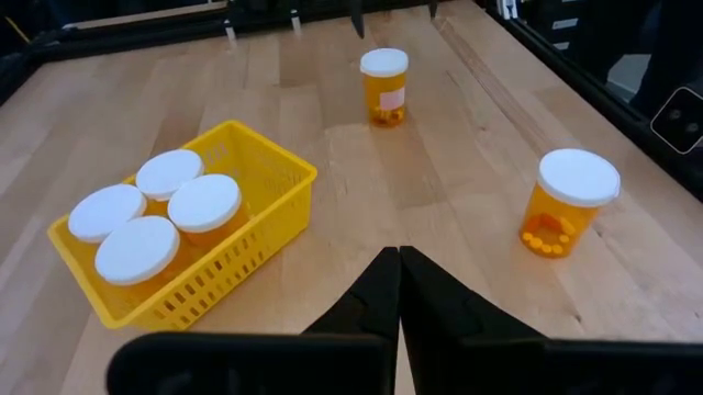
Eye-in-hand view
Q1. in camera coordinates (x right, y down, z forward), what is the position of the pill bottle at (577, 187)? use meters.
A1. 0.129, -0.009, 0.205

